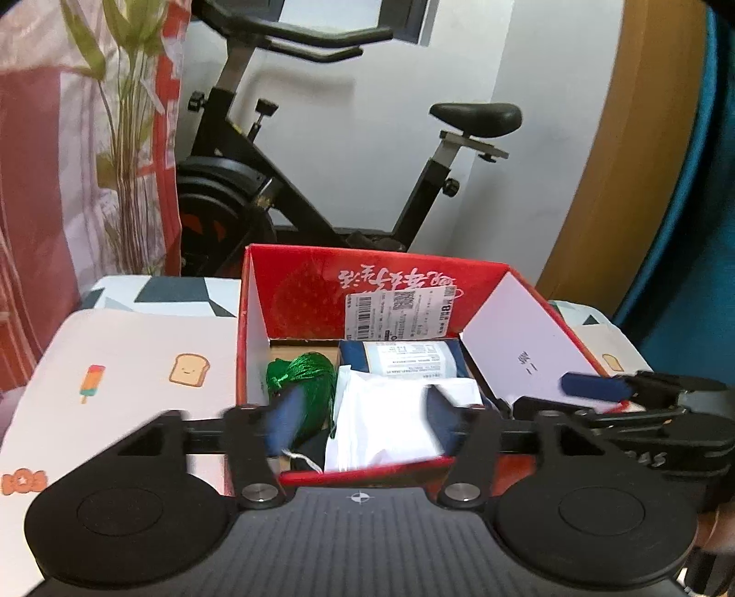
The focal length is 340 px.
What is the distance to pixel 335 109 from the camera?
95.2 centimetres

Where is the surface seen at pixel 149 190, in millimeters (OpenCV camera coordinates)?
(-391, -219, 519)

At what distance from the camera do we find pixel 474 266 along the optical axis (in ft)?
1.237

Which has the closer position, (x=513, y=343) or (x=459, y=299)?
(x=513, y=343)

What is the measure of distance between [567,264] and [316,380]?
26.86 inches

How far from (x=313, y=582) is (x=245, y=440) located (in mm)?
48

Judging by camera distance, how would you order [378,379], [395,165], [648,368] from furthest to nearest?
[395,165], [648,368], [378,379]

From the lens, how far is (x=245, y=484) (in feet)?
0.203

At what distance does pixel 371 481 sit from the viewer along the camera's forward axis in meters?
0.157

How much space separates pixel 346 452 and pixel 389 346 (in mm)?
124

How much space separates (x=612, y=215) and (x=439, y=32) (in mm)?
783

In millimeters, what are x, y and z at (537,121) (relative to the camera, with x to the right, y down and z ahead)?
(493, -528, 765)

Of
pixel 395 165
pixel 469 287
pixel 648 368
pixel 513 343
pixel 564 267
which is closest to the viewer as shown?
pixel 513 343

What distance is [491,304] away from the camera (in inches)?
15.91

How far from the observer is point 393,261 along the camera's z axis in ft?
1.145

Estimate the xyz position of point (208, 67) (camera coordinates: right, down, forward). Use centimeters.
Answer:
(-44.8, -70.8, 74.4)

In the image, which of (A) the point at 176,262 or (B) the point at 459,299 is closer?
(B) the point at 459,299

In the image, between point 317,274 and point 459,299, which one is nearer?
point 317,274

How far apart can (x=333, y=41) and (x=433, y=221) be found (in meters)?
0.869

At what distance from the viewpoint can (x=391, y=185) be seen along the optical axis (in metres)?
1.133

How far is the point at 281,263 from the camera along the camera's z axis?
0.320 metres

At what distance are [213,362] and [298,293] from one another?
0.400 feet

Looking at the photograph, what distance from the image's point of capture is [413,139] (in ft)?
3.426
